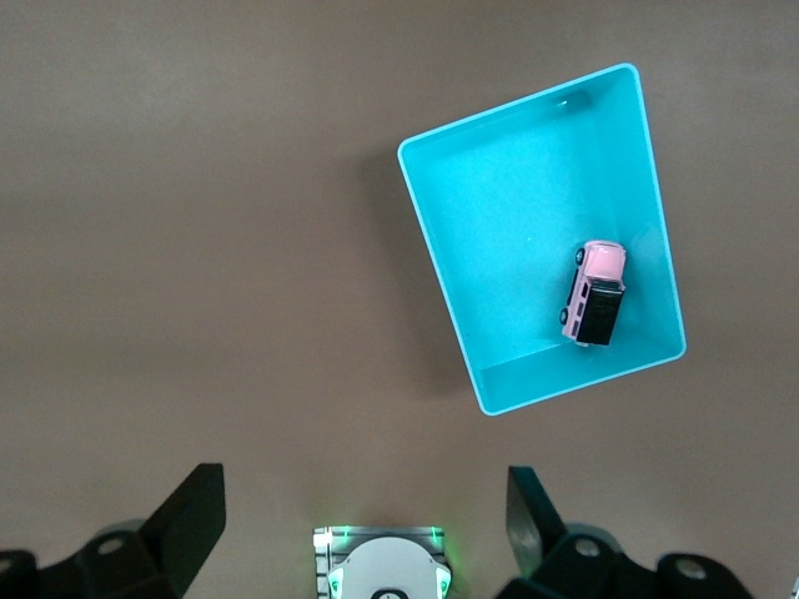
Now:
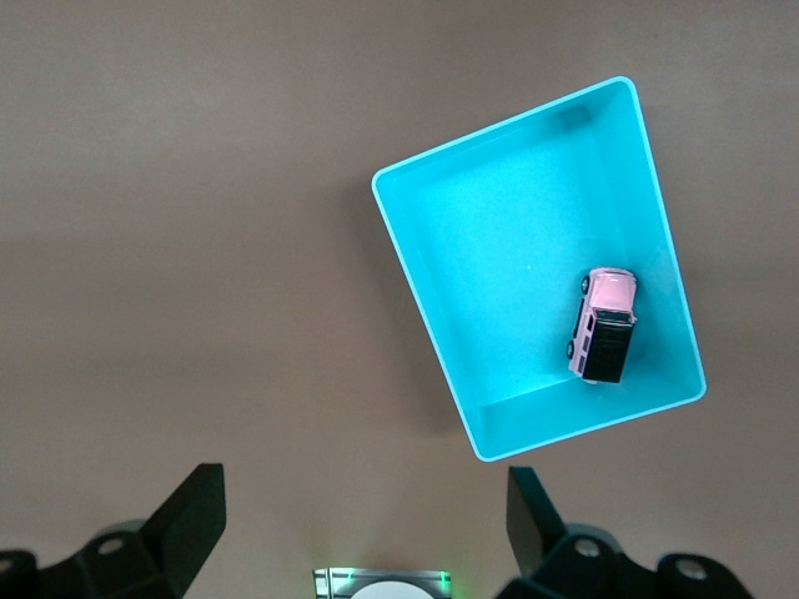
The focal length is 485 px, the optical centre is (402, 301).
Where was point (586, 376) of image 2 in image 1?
[579, 338]
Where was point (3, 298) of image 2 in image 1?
[7, 258]
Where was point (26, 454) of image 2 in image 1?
[26, 418]
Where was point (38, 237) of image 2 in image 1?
[48, 197]
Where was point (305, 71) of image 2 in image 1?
[328, 44]
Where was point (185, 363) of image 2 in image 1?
[195, 326]
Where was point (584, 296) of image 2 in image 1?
[579, 266]
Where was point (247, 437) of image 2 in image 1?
[255, 399]
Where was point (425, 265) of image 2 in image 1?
[434, 234]
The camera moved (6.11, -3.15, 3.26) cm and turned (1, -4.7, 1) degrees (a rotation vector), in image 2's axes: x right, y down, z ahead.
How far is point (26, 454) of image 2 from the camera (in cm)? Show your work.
Match in image 1: (26, 418)
Lens distortion: small
Corrected for the turn = (26, 418) rotated by (-1, 4.7, -1) degrees = (87, 426)
Disparity in x = 87 - 26 = 61 px
Pixels from centre = 87 - 402 = -315 px
Depth = (focal length * move right - pixels from centre * move ahead) / disparity = (485 * 6.11 - (-315) * 3.26) / 61 = (2963.35 - (-1026.9)) / 61 = 3990.25 / 61 = 65.4 cm
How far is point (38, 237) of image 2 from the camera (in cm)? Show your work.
Match in image 1: (48, 197)
Lens distortion: small
Corrected for the turn = (48, 197) rotated by (-1, 4.7, -1) degrees = (105, 217)
Disparity in x = 105 - 38 = 67 px
Pixels from centre = 105 - 402 = -297 px
Depth = (focal length * move right - pixels from centre * move ahead) / disparity = (485 * 6.11 - (-297) * 3.26) / 67 = (2963.35 - (-968.22)) / 67 = 3931.57 / 67 = 58.7 cm
